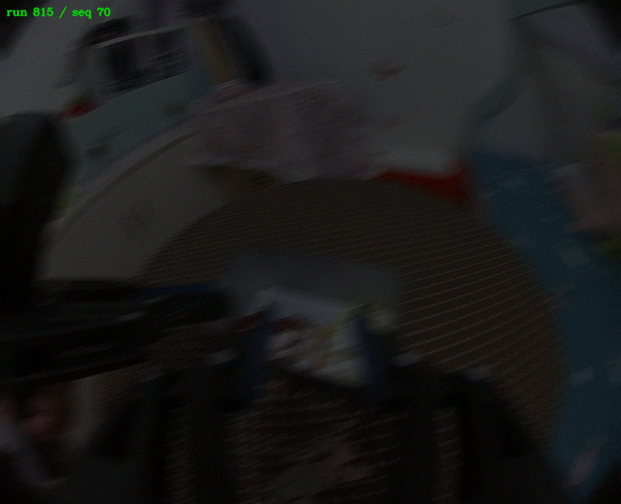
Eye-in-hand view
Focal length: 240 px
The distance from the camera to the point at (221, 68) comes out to 0.919 metres.
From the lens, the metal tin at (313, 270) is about 0.213 metres away.
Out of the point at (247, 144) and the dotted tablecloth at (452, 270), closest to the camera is the dotted tablecloth at (452, 270).
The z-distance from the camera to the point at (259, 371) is 0.080 metres.
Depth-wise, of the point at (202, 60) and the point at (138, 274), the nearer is the point at (138, 274).
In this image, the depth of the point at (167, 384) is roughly 0.063 metres.
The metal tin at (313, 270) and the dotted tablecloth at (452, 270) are 0.162 metres apart.
